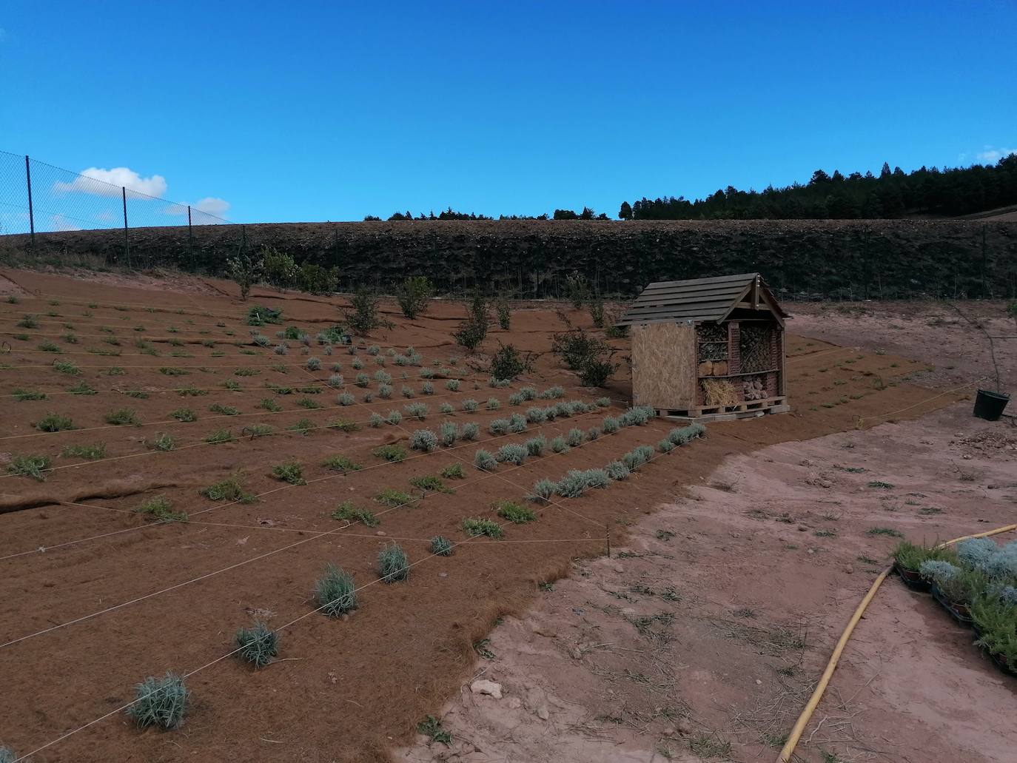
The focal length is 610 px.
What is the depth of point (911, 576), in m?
5.76
